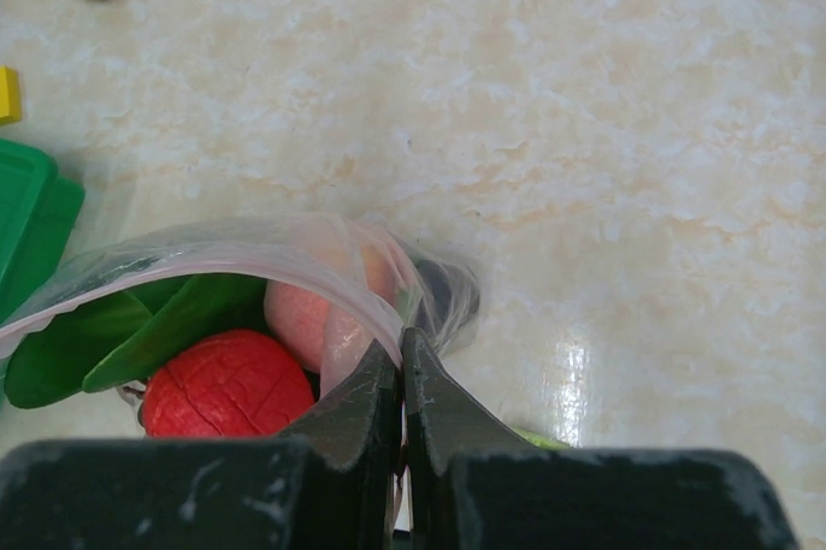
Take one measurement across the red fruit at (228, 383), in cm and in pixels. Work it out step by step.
True span: about 6.4 cm
Endpoints: (148, 383), (307, 383)
Span in pixels = 307 - 148 = 159 px
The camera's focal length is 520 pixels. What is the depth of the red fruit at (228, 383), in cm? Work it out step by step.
Distance from the camera = focal length * true span / span in pixels = 520 * 6.4 / 159 = 20.9 cm
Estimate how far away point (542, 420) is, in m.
0.39
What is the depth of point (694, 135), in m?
0.41
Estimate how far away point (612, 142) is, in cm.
41.9
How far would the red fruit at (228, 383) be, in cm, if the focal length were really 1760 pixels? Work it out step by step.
Distance from the camera = focal length * true span / span in pixels = 1760 * 6.4 / 159 = 70.8 cm
